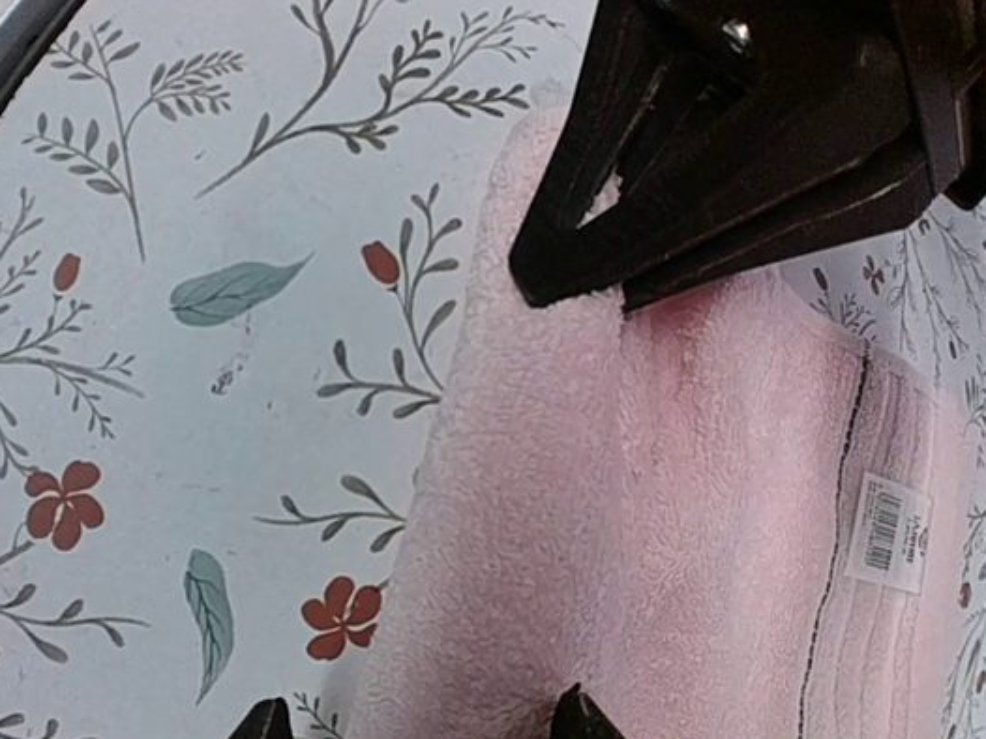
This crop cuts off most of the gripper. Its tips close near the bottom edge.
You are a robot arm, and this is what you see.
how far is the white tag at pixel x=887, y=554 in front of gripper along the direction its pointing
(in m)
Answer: 0.059 meters
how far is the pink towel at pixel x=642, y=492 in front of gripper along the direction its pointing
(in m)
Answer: 0.048 meters
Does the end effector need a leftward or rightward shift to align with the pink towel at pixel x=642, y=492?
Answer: right
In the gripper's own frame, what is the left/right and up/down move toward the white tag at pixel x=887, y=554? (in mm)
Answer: 146 millimeters to the right and 23 millimeters down
